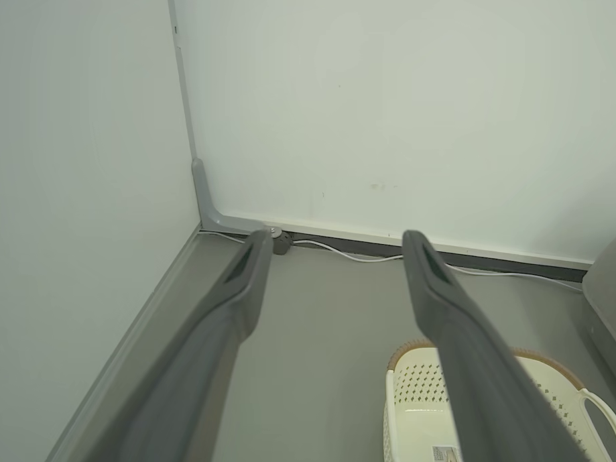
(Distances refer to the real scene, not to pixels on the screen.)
Prompt: Straight-line distance, pixel x=480, y=287 to pixel x=163, y=252?
Response: 66.7 cm.

Prompt: Estimate the distance that separates pixel x=129, y=33 and pixel x=90, y=434.
Response: 53.9 cm.

Prompt: distance camera pixel x=480, y=287
Response: 72.3 cm.

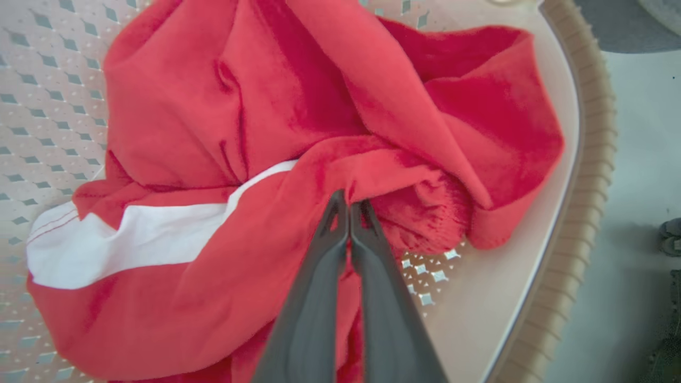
Prompt: Straight-line distance, pixel x=588, y=159 to pixel x=55, y=85?
Response: 22.9 cm.

Prompt: Estimate the distance that separates pixel x=71, y=185 and pixel x=566, y=51.
Response: 26.2 cm.

Prompt: distance camera pixel x=71, y=185
Response: 14.7 cm.

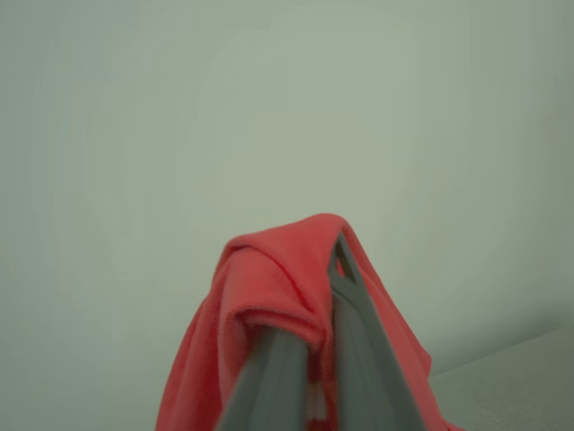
Prompt: Straight-line distance, pixel x=218, y=170 to pixel x=206, y=239?
Response: 9.3 cm.

Prompt: Estimate the distance that separates pixel x=109, y=172 and pixel x=204, y=259.
Response: 15.2 cm.

Prompt: distance camera pixel x=23, y=126
Response: 29.9 cm.

